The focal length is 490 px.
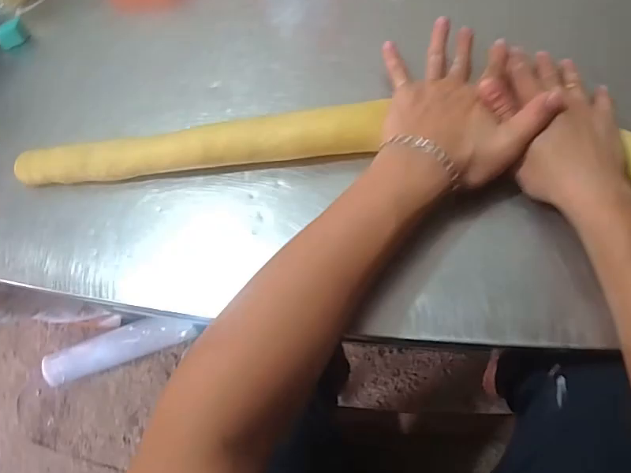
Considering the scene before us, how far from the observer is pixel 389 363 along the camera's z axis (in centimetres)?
111.2

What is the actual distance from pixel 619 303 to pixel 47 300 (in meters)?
1.120

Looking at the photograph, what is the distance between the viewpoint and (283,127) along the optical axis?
0.417 m

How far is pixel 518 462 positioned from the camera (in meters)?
0.439

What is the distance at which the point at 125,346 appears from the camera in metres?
1.182

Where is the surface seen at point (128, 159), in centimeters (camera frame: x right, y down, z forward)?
(-18.5, -7.3, 44.3)

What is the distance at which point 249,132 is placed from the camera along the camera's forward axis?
423mm

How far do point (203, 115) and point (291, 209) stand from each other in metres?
0.146

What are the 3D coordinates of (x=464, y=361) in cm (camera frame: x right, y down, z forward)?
(34.9, 30.1, 109.5)

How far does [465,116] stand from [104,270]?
35.7 centimetres

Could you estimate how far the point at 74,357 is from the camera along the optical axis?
3.800ft

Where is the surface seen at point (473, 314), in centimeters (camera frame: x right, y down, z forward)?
(12.5, 6.3, 37.0)

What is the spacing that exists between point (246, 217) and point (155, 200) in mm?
102

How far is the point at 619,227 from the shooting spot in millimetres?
309

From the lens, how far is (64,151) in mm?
453

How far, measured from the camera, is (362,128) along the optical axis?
16.05 inches
